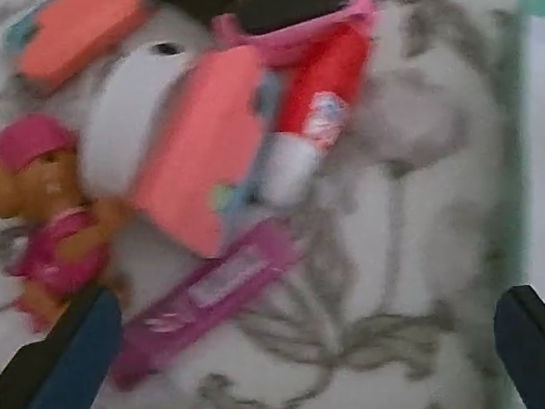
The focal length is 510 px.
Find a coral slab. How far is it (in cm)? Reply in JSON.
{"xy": [198, 160], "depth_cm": 15.3}
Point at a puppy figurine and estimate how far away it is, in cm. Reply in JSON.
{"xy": [48, 214], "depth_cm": 15.3}
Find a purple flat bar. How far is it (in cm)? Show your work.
Location: (206, 301)
Opposite edges: (182, 283), (218, 327)
Apparent size = √((218 - 182)² + (327 - 283)²) = 57 px
True size ≈ 1.8 cm
Distance from the camera = focal length · true size / apparent size = 510 · 1.8 / 57 = 16.1 cm
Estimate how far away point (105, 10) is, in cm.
19.6
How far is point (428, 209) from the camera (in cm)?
18.9
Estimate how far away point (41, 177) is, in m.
0.151
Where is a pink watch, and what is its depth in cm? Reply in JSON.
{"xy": [297, 6], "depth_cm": 17.0}
